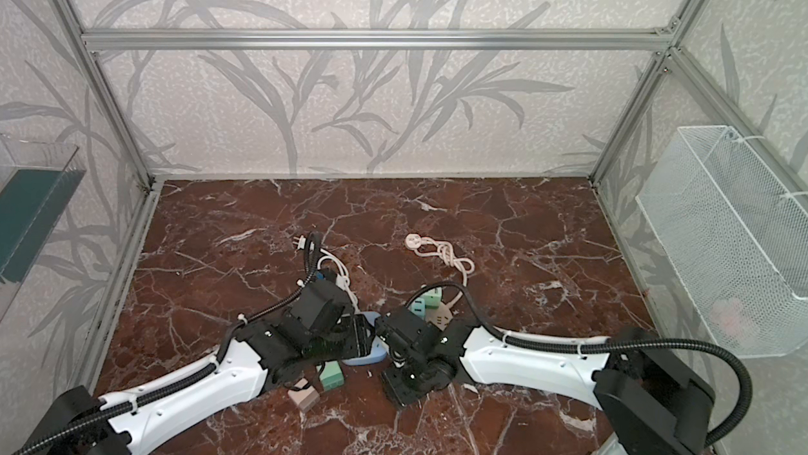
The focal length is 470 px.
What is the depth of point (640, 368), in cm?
51.7
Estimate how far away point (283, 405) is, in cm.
87.1
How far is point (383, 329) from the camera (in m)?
0.714
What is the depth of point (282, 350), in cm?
60.0
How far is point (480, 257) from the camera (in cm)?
108.6
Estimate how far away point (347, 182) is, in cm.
124.0
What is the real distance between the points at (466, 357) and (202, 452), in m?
0.511
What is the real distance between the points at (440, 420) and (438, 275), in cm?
31.2
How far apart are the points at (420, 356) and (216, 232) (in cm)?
63.8
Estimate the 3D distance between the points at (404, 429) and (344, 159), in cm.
67.7
